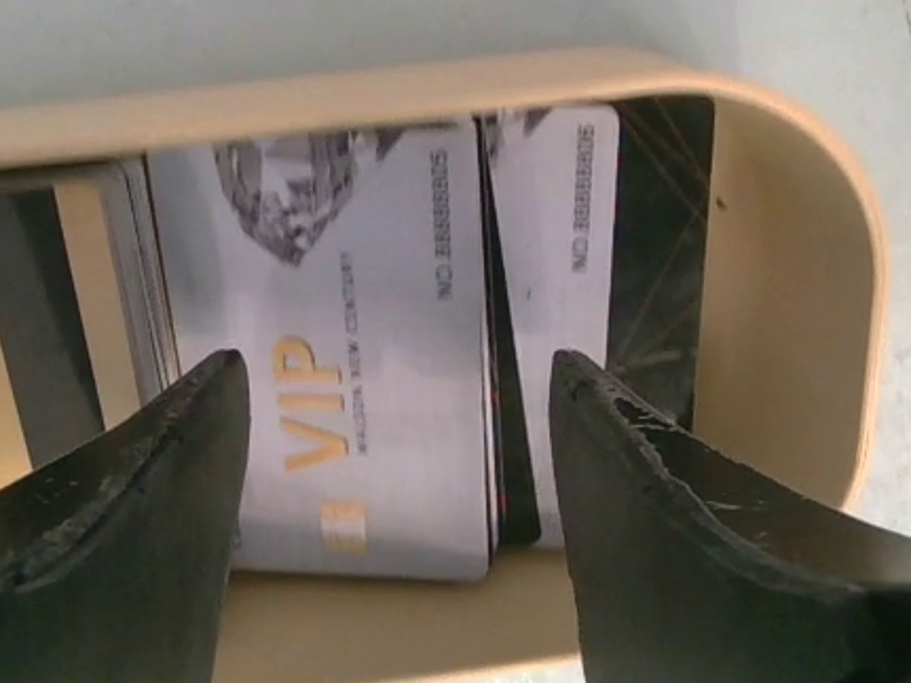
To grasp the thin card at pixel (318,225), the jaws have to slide left.
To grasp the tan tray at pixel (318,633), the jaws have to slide left.
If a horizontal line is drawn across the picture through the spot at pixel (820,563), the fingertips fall above it.
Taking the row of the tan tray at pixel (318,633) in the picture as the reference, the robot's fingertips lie above it.
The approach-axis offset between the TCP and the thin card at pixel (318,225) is 17 mm.
